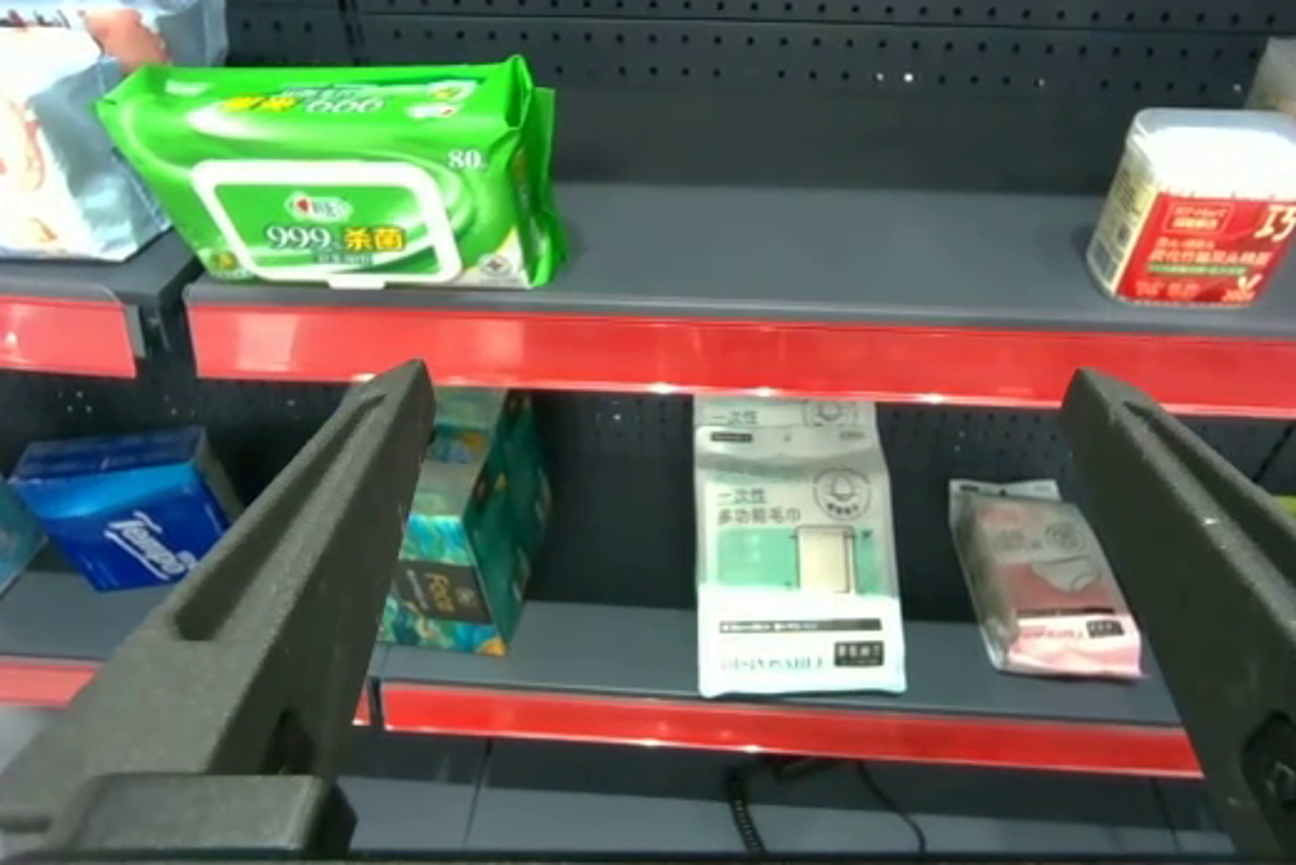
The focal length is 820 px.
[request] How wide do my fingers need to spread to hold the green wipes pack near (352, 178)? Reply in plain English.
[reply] A grasp on the green wipes pack near (352, 178) requires a jaw opening of about 10.4 centimetres.
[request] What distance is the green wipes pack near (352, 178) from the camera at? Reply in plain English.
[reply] The z-distance from the camera to the green wipes pack near (352, 178) is 37.0 centimetres.
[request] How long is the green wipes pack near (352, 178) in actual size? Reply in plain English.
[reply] Physically, the green wipes pack near (352, 178) is about 18.5 centimetres in length.
